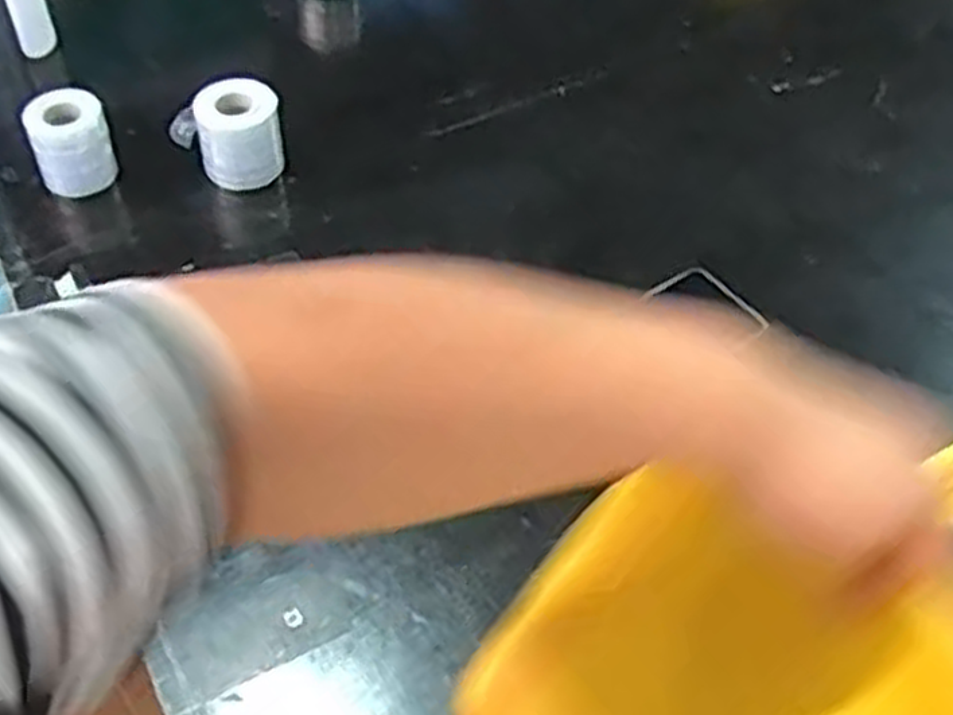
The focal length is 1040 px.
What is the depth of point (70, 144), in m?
0.819
